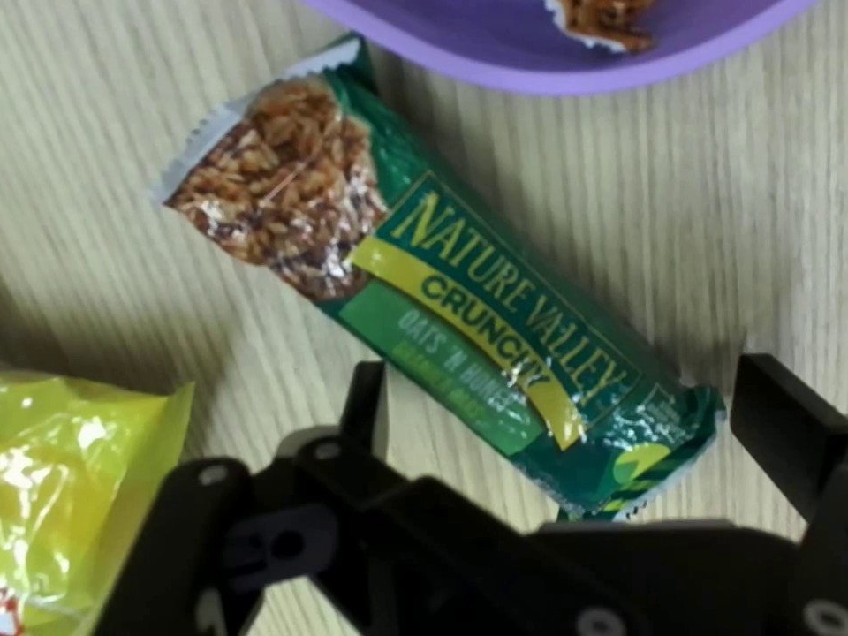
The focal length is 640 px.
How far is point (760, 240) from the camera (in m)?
0.151
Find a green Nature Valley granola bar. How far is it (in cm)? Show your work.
Position in the image: (306, 179)
Opposite edges: (234, 101), (696, 452)
Span in pixels = √((696 − 234)² + (452 − 101)²) = 580 px
True span ≈ 12.7 cm
Distance from the camera = focal length × true span / span in pixels = 640 × 12.7 / 580 = 14.0 cm
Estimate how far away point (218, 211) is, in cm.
13.6
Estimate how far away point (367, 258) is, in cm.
13.0
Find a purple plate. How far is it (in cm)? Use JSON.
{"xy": [490, 42], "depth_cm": 11.5}
